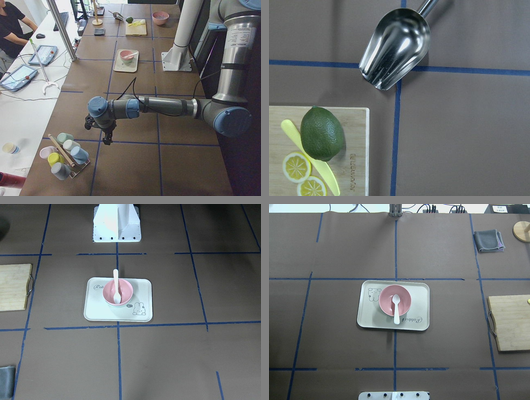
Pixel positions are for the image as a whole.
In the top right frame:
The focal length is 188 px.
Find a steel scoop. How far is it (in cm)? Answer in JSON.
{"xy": [397, 47], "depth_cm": 33.7}
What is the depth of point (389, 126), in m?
0.365
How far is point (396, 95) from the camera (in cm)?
36.4
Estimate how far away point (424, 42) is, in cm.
32.3
